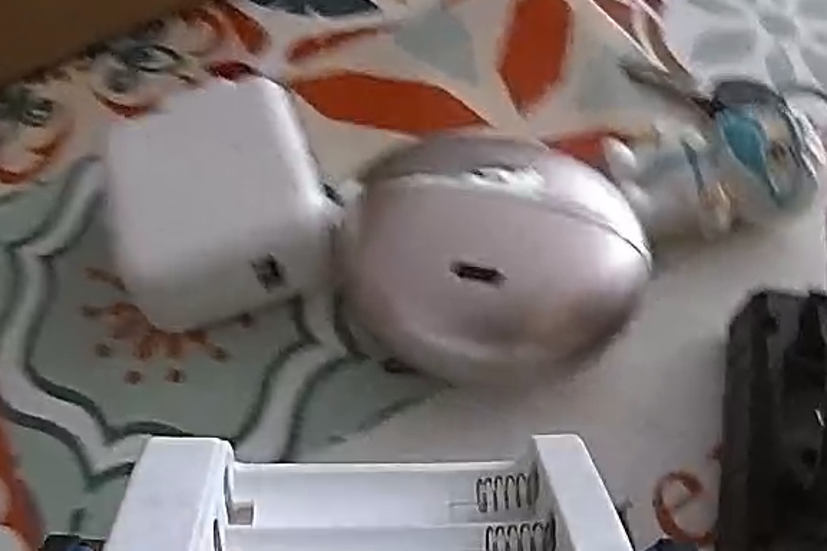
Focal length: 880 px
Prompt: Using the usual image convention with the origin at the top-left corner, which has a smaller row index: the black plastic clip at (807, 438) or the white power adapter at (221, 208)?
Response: The white power adapter

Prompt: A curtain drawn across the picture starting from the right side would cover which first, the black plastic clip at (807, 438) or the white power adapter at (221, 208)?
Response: The black plastic clip

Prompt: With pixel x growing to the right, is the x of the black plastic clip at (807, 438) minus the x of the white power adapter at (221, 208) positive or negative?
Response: Positive

